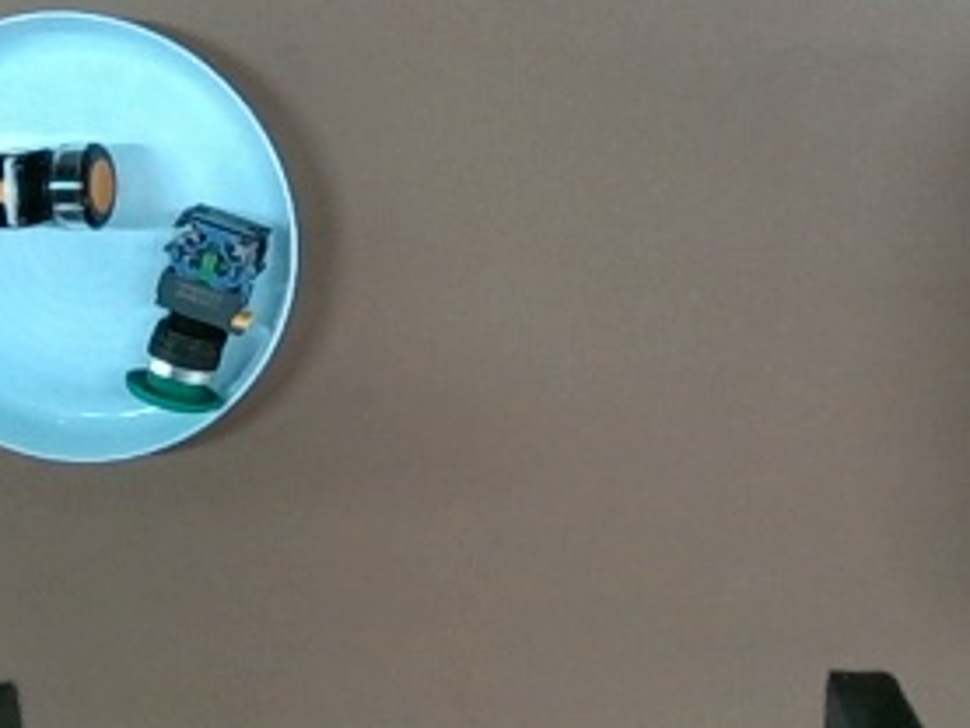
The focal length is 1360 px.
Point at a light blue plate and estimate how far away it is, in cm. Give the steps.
Pixel: (22, 330)
Opposite edges: (71, 15), (71, 460)
Size in pixels = 460 - 15 = 445 px
Actual size: about 18.3 cm
Depth = focal length * actual size / size in pixels = 1360 * 18.3 / 445 = 55.9 cm
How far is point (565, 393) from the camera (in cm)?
56.1
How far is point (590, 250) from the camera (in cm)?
55.2
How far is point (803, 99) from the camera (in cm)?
53.8
